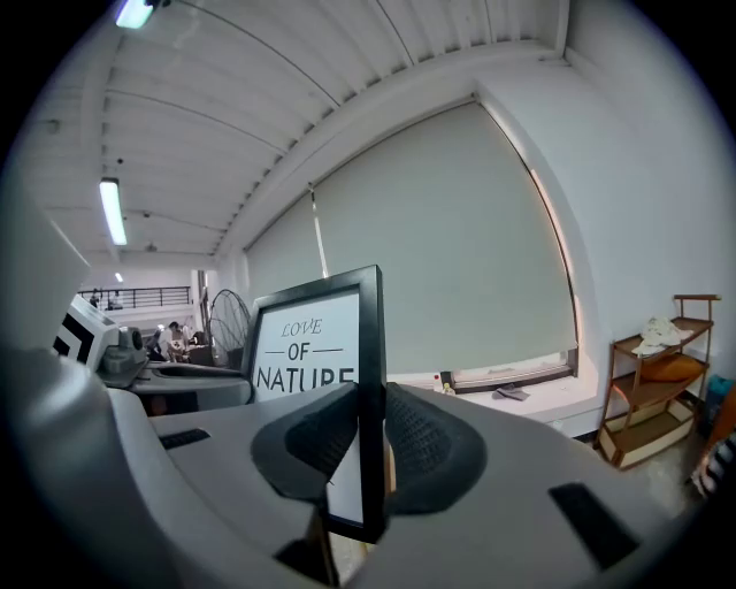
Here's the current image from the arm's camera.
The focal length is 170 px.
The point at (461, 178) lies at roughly 44.5 inches from the camera.
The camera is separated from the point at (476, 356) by 45.1 inches.
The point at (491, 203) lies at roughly 41.0 inches from the camera.
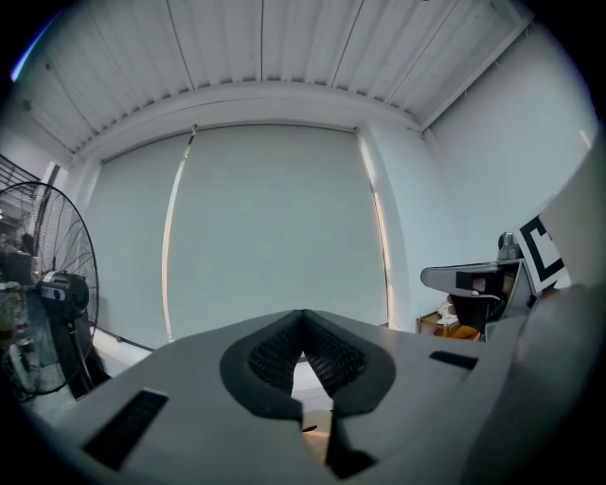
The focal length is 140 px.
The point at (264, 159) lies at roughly 50.7 inches from the camera.
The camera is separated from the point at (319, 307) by 44.2 inches.
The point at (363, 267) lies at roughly 49.1 inches from the camera.
